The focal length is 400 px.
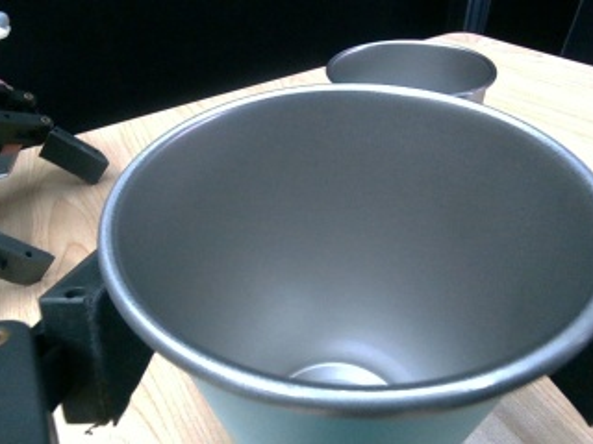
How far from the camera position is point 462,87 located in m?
0.209

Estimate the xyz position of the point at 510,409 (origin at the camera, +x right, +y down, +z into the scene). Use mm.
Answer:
(78, 69, 148)

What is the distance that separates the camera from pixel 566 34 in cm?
113.4

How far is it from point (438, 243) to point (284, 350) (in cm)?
6.4

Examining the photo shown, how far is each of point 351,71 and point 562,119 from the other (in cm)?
20.1

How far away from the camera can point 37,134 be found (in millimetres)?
258

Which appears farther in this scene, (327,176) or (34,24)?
(34,24)

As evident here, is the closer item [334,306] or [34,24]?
[334,306]

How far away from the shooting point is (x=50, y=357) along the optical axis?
60mm

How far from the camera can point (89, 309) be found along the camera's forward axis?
6.1 cm

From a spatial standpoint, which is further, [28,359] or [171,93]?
[171,93]

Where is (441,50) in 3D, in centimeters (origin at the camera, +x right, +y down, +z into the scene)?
(7.6, -9.0, 21.2)

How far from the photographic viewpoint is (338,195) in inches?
4.69

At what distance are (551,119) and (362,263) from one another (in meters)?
0.272

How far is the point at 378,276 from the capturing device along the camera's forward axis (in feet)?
0.421

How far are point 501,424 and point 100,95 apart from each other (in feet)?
3.077

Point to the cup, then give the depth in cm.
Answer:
[364,250], 12.6 cm

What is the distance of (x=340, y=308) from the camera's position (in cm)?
13.9
